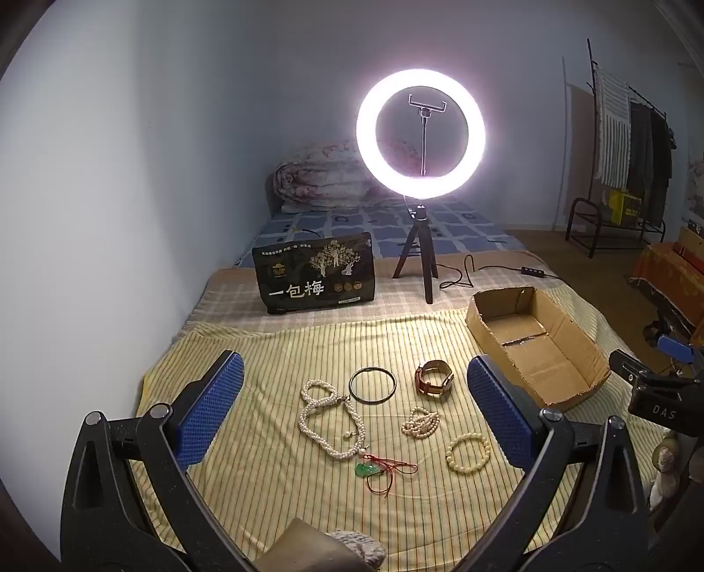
The tripod at (421,229) to the yellow striped cloth at (262,473), how far?
52.1 cm

Guess how far the yellow striped cloth is from the lens.
25.7 cm

Distance, the black snack bag at (321,273) to the brown-strap watch at (441,366)?
29.0 cm

